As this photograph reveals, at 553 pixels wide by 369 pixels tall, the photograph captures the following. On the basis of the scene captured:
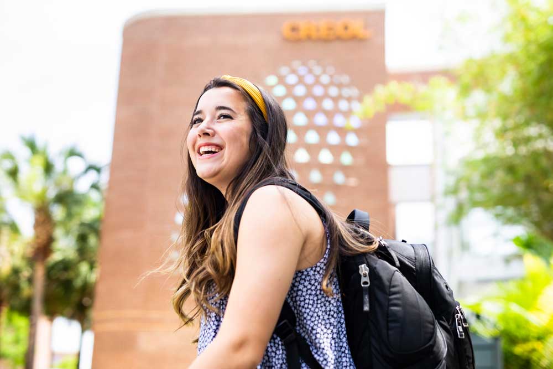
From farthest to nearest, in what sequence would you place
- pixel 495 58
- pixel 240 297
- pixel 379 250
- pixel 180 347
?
pixel 180 347 > pixel 495 58 > pixel 379 250 > pixel 240 297

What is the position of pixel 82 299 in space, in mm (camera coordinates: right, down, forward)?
(-7654, 4542, 25406)

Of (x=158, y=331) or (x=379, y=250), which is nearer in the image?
(x=379, y=250)

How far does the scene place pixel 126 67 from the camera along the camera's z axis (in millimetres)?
14188

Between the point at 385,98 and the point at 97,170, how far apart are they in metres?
13.8

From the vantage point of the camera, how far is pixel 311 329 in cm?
150

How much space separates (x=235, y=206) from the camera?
1.51m

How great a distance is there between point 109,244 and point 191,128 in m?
11.9

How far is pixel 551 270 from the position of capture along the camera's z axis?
10219mm

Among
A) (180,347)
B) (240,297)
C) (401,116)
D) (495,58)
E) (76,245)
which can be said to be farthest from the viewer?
(76,245)

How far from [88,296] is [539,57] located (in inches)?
834

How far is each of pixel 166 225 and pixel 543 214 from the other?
6993mm

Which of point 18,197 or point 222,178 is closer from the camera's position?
point 222,178

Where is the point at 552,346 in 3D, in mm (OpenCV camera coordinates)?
(3289, 1933, 7676)

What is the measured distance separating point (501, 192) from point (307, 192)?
9.25 meters

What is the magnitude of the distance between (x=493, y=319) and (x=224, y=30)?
26.8ft

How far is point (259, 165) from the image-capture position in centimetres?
166

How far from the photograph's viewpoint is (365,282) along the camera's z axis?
4.85 feet

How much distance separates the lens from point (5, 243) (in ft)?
78.4

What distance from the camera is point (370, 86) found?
42.4 ft

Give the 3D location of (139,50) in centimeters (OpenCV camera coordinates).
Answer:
(-305, -297, 1427)

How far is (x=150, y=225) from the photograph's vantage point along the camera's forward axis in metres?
12.9

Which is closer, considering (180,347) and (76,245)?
(180,347)
